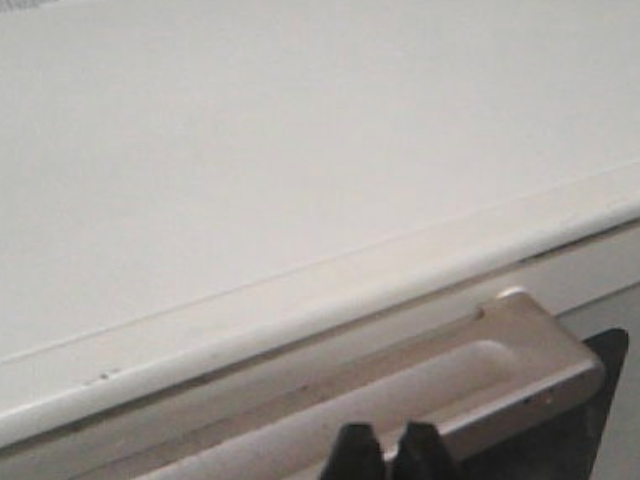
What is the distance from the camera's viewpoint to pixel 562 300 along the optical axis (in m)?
0.189

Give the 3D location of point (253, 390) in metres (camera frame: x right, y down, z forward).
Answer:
(-0.012, 0.028, 0.155)

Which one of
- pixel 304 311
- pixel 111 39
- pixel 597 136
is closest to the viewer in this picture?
pixel 304 311

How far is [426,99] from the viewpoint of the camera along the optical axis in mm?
219

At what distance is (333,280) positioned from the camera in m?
0.158

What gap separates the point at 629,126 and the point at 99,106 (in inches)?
5.29

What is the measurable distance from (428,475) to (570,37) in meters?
0.196

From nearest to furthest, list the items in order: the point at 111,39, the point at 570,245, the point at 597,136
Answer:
1. the point at 570,245
2. the point at 597,136
3. the point at 111,39

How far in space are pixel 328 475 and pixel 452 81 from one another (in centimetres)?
15.6

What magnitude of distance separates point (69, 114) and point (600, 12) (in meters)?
0.173

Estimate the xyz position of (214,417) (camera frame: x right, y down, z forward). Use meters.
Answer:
(-0.019, 0.032, 0.153)

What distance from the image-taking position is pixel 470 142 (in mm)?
200

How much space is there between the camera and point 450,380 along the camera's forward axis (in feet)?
0.522

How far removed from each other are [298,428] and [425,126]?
91 millimetres

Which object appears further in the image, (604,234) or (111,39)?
(111,39)

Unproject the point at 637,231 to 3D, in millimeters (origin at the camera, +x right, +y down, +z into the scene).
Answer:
(75, -2, 189)

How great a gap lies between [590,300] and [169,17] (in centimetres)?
15.3

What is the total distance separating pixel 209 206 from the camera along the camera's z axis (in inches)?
6.98

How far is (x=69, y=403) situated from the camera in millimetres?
138

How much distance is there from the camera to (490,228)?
0.172 meters

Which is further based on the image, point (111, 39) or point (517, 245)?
point (111, 39)

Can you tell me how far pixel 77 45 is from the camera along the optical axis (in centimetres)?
24.1

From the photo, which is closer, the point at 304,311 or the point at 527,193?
the point at 304,311
